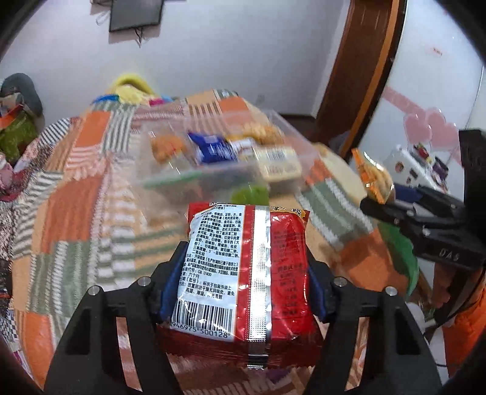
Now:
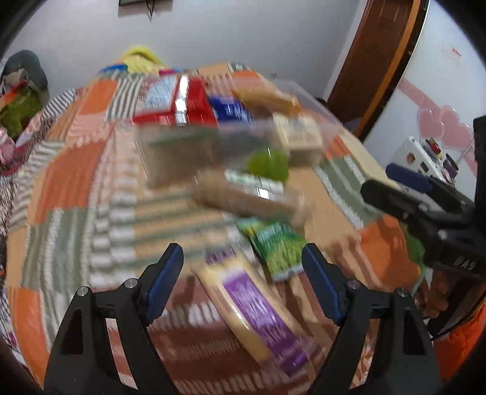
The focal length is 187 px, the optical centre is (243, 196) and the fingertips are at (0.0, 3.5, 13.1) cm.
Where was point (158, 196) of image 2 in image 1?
[153, 231]
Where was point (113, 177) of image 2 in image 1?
[112, 212]
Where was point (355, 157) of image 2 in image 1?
[337, 178]
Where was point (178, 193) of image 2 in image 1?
[172, 229]
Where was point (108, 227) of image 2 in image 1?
[110, 259]
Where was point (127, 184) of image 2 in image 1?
[125, 220]
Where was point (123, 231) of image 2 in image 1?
[124, 263]
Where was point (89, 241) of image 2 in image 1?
[94, 271]
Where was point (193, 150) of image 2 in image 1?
[182, 191]
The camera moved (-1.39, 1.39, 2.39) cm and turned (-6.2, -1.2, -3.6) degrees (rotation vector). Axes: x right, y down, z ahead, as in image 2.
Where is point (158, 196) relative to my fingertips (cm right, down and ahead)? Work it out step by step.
Same point in image 1: (153, 231)
Lens distortion: small
Without the rotation = (153, 231) rotated by (6.2, 1.2, 3.6) degrees = (158, 205)
Parallax in y = 205 - 196 = 9 px, too small to triangulate
Estimated depth ≈ 20.4 cm
Right of the camera ≈ -10.0 cm
Down from the camera ≈ 0.0 cm
From the fingertips = (right, down, depth) - fingertips = (-10.0, 0.0, 20.4) - (0.0, 3.5, 13.1) = (-10.0, -3.5, 7.3) cm
Between the fingers? no
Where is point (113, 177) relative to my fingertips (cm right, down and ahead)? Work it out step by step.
Same point in image 1: (112, 212)
Lens distortion: too large to triangulate
Estimated depth ≈ 20.8 cm
Right of the camera ≈ -17.5 cm
Down from the camera ≈ -2.6 cm
From the fingertips = (right, down, depth) - fingertips = (-17.5, -2.6, 20.8) - (0.0, 3.5, 13.1) = (-17.5, -6.1, 7.7) cm
Between the fingers? no
